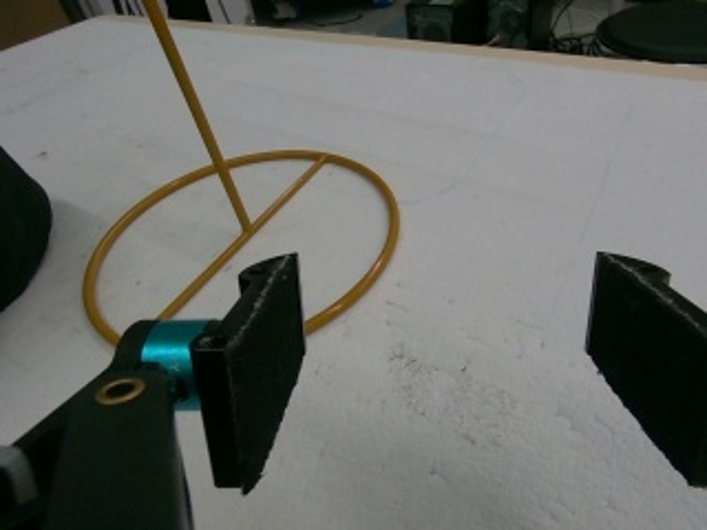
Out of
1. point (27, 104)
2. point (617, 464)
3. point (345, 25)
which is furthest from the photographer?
point (345, 25)

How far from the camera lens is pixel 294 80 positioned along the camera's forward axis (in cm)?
39.1

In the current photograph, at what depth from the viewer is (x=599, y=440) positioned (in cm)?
14.0

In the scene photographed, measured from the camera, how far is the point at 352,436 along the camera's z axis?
0.158 m

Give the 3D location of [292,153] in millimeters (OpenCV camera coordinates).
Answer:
(-36, -68, 298)

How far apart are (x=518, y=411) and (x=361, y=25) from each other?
105.97 inches

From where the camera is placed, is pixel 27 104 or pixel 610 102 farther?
pixel 27 104

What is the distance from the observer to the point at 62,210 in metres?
0.297

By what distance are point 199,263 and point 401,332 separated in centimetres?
10.9

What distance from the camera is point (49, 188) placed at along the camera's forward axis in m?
0.320

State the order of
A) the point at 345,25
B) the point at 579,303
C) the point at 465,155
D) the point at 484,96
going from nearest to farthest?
1. the point at 579,303
2. the point at 465,155
3. the point at 484,96
4. the point at 345,25

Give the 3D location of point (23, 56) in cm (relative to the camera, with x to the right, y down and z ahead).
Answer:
(-35.8, -22.8, 55.5)

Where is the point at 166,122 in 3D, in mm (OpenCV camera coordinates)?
(-136, -105, 367)

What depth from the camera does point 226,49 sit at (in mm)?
475

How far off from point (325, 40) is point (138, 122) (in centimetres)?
18.7

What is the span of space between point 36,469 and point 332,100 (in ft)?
1.056

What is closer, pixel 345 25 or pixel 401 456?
pixel 401 456

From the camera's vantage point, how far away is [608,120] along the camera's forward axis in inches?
10.69

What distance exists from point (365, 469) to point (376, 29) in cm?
261.4

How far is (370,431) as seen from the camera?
15.8 cm

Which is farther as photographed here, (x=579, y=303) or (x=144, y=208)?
(x=144, y=208)

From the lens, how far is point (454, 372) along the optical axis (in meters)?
0.168

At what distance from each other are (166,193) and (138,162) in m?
0.057
